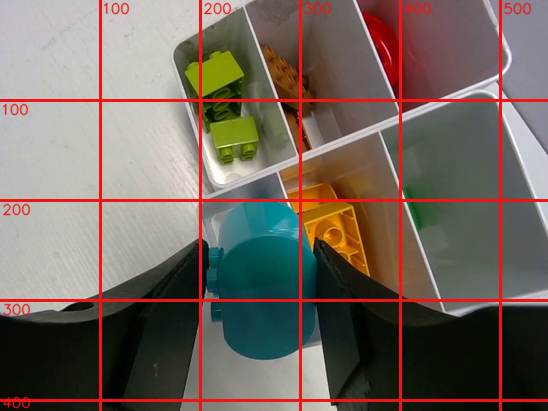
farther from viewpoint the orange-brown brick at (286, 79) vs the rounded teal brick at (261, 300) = the orange-brown brick
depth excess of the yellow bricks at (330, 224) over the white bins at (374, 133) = 36 mm
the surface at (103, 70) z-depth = 264 mm
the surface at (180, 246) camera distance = 257 mm
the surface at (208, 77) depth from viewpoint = 203 mm
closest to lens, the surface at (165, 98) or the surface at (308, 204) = the surface at (308, 204)
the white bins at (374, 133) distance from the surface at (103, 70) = 222 mm
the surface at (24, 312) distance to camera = 237 mm
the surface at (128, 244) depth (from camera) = 252 mm
